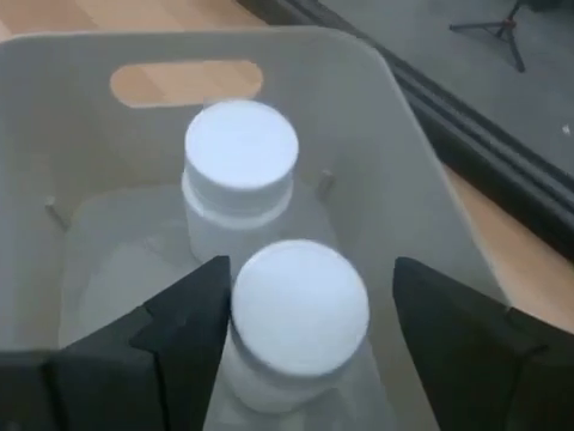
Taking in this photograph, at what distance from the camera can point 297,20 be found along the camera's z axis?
0.874ft

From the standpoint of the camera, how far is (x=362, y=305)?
10.0 centimetres

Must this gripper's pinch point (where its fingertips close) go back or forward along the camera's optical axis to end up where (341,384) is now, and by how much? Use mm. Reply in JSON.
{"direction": "forward", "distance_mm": 48}

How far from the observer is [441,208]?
117 millimetres

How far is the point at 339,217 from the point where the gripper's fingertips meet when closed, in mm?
81

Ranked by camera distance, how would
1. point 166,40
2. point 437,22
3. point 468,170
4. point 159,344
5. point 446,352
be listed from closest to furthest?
1. point 159,344
2. point 446,352
3. point 166,40
4. point 468,170
5. point 437,22

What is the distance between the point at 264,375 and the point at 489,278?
0.207 ft

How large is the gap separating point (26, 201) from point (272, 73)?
4.20 inches

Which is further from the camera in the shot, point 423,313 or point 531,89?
point 531,89

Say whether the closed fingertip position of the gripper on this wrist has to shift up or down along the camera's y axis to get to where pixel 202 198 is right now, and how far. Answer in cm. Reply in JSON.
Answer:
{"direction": "up", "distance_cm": 2.4}

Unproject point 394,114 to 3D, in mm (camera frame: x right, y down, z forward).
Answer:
(37, -35, 135)

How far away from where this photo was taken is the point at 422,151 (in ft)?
0.405

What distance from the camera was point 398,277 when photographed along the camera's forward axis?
0.105 metres

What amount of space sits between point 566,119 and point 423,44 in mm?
705

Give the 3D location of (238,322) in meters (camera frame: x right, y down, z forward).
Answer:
(-0.012, 0.026, 0.093)

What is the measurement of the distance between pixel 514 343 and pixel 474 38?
2.295 m

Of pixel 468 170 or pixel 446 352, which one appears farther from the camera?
pixel 468 170

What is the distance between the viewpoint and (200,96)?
23.4cm

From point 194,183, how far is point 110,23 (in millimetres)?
196

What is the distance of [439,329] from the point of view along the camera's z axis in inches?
3.26

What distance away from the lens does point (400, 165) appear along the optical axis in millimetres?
135

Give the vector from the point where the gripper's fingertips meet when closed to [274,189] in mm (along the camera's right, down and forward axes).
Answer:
(-12, -27, 20)

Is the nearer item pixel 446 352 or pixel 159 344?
pixel 159 344

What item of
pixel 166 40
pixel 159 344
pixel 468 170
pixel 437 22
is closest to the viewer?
pixel 159 344

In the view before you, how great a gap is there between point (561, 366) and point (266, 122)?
10.3 centimetres

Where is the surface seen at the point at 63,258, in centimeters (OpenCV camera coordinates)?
(-9.8, 1.9, 16.8)

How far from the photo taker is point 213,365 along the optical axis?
8.6cm
